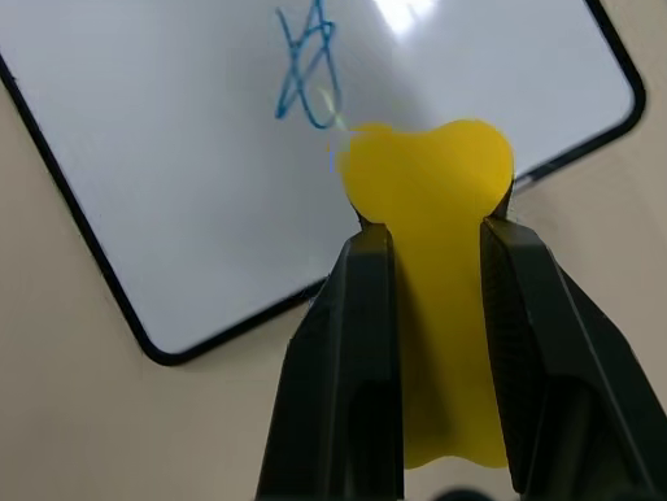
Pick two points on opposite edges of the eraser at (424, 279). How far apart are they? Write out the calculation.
True size ≈ 6.1 cm
Endpoints: (424, 131), (424, 464)
Apparent size = 464 - 131 = 333 px
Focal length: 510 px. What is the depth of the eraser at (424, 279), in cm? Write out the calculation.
Distance = focal length * true size / apparent size = 510 * 6.1 / 333 = 9.3 cm
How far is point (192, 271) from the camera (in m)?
0.206
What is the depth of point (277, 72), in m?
0.204
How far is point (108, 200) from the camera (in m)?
0.204
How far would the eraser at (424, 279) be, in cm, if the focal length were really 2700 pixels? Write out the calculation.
Distance = focal length * true size / apparent size = 2700 * 6.1 / 333 = 49.5 cm
